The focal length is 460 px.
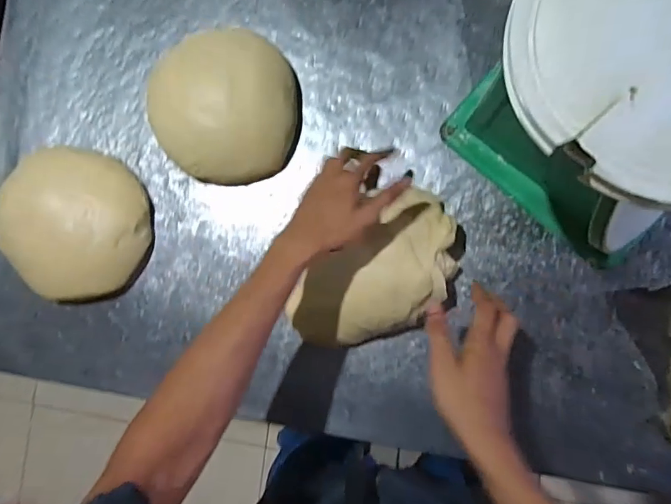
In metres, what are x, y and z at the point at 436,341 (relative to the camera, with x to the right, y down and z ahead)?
(0.093, 0.082, 0.435)

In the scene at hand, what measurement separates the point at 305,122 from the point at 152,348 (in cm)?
36.8

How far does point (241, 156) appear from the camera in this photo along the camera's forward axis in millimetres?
584

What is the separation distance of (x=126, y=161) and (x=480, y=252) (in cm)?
49.5

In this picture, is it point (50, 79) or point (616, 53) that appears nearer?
point (616, 53)

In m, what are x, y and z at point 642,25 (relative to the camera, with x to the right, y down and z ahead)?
(0.209, -0.155, 0.319)

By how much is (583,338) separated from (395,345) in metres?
0.227

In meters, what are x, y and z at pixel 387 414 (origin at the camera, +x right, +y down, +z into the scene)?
(0.064, 0.202, 0.591)

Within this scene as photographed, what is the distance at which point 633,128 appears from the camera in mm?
319

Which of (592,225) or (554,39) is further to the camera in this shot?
(592,225)

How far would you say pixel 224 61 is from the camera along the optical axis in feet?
1.802

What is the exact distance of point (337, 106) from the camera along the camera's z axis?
2.028ft

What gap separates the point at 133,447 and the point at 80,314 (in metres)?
0.341

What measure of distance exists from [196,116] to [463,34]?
0.359 meters

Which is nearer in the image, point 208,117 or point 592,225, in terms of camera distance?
point 592,225

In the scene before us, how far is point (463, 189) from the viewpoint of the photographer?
0.593 m

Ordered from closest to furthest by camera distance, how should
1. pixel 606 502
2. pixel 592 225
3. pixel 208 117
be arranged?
pixel 592 225 < pixel 208 117 < pixel 606 502

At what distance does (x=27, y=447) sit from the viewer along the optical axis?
1.407 metres

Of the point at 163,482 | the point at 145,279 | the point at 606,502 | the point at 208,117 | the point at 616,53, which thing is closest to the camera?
the point at 616,53

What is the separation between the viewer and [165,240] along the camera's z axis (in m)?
0.627

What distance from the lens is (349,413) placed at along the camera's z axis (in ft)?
1.958

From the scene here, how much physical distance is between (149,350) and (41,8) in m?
0.523

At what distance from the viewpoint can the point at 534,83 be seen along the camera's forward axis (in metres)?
0.334
